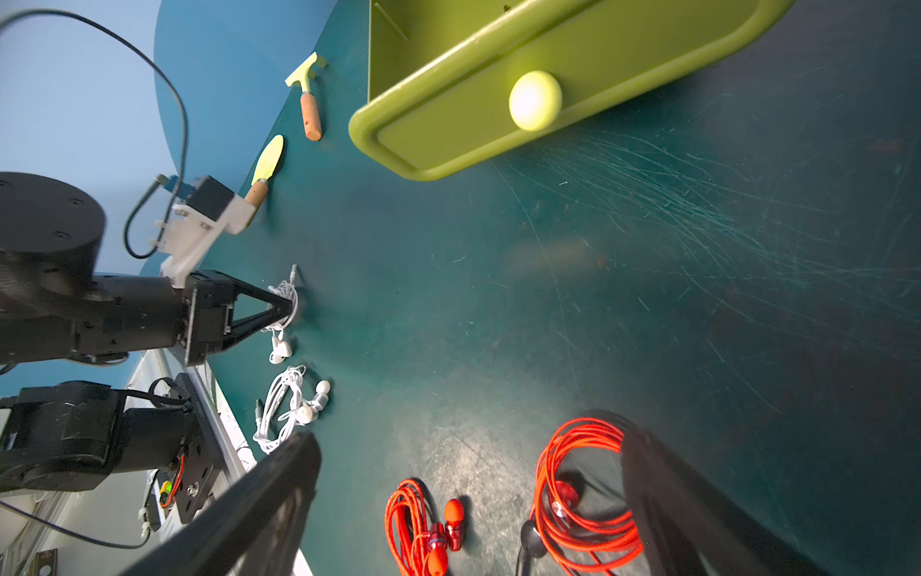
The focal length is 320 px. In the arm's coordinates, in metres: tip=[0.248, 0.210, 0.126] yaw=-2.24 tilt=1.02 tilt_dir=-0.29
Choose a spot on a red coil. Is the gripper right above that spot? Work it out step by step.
Red coil: pixel (583, 479)
Where the gripper would land: (562, 450)
Error right in the image ≈ 0.007 m
Error up in the image ≈ -0.014 m
Image right, in the arm's axes = (cos(yaw), sin(yaw)) = (cos(-2.24), sin(-2.24)) = (-0.620, -0.784)
Image up, in the arm's axes = (-sin(yaw), cos(yaw)) = (0.784, -0.620)
Move = error right × image right + error up × image up = 0.007 × (-0.620, -0.784) + (-0.014) × (0.784, -0.620) = (-0.015, 0.003) m
Goal = tip + move = (0.248, 0.210) + (-0.015, 0.003) = (0.233, 0.213) m
Length of the move = √((-0.015)² + 0.003²) = 0.015 m
Lined up (within 0.02 m)? 0.015 < 0.02, so yes
